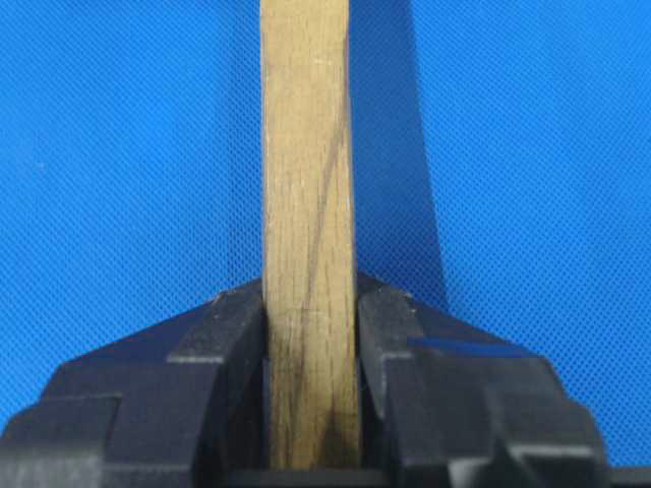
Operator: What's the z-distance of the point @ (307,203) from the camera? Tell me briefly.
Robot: 12.0 cm from the camera.
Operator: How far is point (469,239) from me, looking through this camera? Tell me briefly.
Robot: Around 15.0 cm.
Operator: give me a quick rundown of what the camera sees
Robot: A light wooden bar with a darker grain streak runs vertically through the middle of the view, over a blue textured surface. Dark, blocky gripper fingers come in from the bottom on either side of it. A darker blue shadow-like band lies along the right side of the wood.
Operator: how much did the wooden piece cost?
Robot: Can't tell from a photo.
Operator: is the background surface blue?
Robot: Yes, the surface behind everything is blue.
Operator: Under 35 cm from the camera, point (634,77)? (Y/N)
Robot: Y
